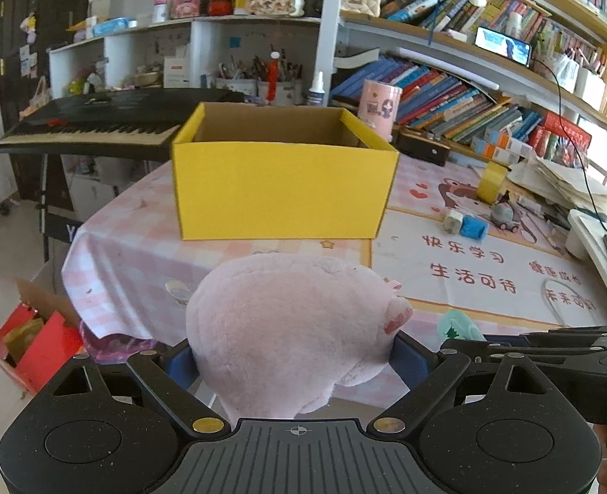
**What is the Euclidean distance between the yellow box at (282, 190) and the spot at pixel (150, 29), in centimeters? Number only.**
104.6

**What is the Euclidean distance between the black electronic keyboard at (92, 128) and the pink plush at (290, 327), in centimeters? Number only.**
87.0

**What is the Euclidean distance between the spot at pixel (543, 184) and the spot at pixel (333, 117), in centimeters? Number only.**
58.9

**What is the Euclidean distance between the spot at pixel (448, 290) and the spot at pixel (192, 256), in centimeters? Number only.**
29.1

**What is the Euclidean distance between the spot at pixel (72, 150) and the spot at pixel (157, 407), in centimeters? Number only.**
84.1

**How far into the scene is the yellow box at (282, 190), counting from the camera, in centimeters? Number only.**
31.6

